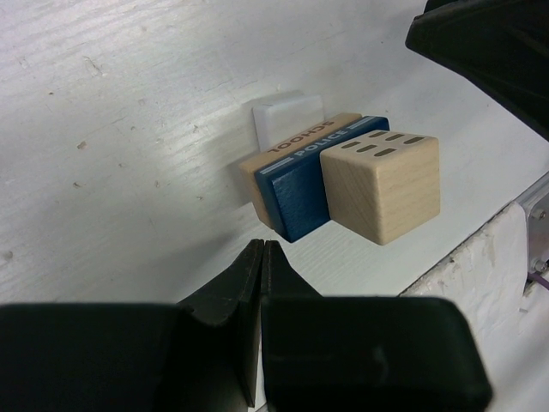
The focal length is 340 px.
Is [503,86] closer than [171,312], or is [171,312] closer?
[171,312]

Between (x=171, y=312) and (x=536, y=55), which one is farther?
(x=536, y=55)

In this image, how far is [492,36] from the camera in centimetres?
12.4

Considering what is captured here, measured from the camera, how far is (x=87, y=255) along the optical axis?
134mm

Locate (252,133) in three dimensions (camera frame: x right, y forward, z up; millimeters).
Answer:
(-13, 153, 34)

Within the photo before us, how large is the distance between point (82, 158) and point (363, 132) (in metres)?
0.108

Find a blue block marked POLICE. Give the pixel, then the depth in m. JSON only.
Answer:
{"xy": [300, 189], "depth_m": 0.124}

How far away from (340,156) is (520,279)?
28.9 centimetres

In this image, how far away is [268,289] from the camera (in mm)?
88

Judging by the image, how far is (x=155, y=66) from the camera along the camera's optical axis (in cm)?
12.7

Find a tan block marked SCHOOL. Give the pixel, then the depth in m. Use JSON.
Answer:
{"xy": [263, 159], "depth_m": 0.133}

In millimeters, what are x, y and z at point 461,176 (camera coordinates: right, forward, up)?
(128, 236, 23)

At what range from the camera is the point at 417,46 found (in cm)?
14.5

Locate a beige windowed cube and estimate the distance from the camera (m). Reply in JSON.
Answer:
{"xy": [382, 184], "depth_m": 0.102}

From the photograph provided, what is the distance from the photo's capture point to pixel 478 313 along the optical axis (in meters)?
0.286

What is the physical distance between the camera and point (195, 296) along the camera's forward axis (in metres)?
0.086

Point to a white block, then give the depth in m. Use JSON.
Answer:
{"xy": [287, 116], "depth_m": 0.143}

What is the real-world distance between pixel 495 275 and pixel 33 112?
33.0 centimetres

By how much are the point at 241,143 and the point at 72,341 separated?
12.7 cm

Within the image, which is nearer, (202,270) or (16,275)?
(16,275)

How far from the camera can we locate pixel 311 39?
0.504ft
